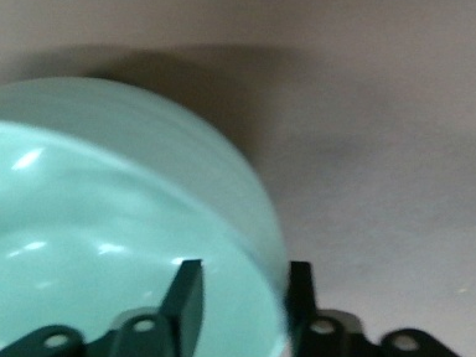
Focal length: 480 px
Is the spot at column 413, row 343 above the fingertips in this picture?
no
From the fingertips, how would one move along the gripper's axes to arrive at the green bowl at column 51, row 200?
7.9 centimeters left / 2.3 centimeters up / 2.8 centimeters forward
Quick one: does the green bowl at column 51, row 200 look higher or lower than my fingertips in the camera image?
higher
